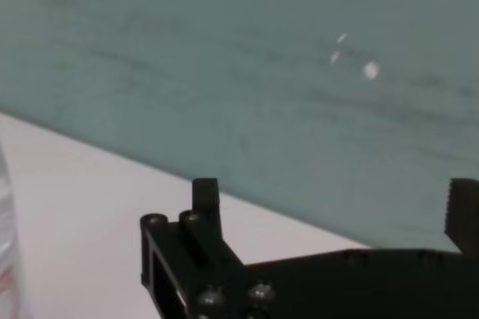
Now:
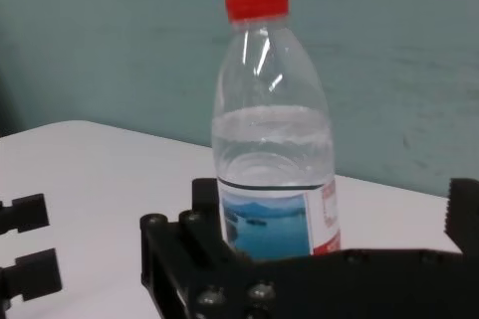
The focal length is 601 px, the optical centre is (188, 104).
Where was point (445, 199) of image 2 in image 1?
[283, 214]
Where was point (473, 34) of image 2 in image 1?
[314, 22]
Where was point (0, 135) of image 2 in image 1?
out of view
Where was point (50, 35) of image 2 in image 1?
out of view
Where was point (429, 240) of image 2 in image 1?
hidden
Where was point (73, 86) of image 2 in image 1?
out of view
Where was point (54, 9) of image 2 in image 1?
out of view
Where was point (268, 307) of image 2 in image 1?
on the gripper
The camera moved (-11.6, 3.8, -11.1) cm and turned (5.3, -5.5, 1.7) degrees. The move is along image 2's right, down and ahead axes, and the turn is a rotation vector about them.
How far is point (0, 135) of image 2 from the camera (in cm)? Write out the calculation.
Same point in image 1: out of view, so can't triangulate
Estimated depth ≈ 137.4 cm
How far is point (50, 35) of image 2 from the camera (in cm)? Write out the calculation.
Same point in image 1: out of view, so can't triangulate
Estimated depth ≈ 106.9 cm
